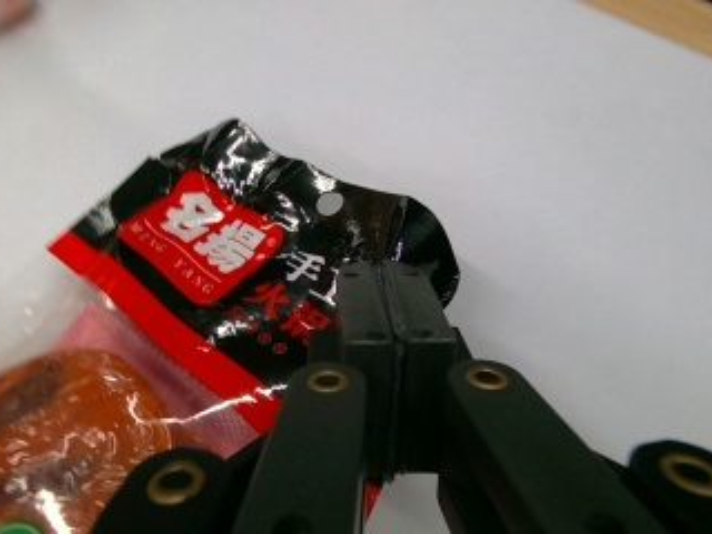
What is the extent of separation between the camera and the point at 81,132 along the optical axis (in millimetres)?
181

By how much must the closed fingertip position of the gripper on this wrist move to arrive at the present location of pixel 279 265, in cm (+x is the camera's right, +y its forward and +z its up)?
(-2.2, 0.1, 0.7)

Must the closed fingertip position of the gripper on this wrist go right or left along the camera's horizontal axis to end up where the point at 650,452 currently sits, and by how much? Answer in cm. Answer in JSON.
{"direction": "right", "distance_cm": 3.1}

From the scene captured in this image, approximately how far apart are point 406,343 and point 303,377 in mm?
18

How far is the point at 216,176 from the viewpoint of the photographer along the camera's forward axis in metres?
0.146

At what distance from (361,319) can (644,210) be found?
135 millimetres

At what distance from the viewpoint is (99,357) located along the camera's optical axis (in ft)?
0.386

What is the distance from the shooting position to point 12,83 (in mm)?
193

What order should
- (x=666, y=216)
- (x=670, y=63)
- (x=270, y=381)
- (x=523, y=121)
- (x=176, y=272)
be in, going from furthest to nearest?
1. (x=670, y=63)
2. (x=523, y=121)
3. (x=666, y=216)
4. (x=176, y=272)
5. (x=270, y=381)

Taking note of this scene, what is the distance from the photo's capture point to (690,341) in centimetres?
14.7

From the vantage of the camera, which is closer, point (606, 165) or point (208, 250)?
point (208, 250)

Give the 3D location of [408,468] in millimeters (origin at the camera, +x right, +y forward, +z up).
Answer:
(9, 81, -34)

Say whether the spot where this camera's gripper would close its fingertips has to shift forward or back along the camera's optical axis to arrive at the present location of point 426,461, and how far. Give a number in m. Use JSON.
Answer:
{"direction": "back", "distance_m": 0.032}

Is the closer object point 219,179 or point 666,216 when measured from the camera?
point 219,179

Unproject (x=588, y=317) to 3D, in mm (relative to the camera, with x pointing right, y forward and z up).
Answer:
(71, 150, -15)

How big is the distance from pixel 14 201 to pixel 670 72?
264mm

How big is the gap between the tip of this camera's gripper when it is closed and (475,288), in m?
0.053

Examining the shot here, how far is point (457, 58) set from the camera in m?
0.208

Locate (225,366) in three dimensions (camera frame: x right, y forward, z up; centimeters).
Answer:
(-2.8, 10.1, -2.1)

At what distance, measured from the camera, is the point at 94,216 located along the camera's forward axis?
0.140 metres

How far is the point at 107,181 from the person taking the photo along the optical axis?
0.557ft

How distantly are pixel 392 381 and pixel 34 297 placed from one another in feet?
0.416

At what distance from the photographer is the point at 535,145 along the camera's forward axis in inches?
7.27

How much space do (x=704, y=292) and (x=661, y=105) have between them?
0.280 ft

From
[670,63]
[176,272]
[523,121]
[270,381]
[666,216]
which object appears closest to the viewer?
[270,381]

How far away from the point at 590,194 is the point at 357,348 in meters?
0.132
